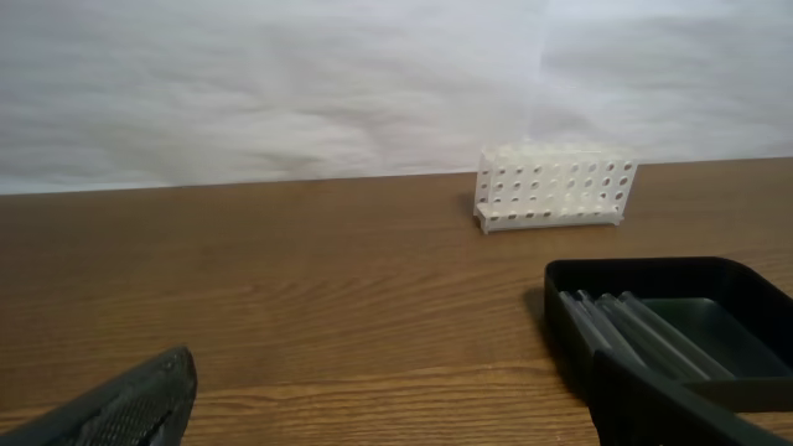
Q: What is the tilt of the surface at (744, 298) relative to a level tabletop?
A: 81 deg.
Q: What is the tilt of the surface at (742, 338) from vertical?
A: 89 deg.
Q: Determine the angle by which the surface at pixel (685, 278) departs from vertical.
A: 6 deg.
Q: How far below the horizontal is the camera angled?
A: 30 deg.
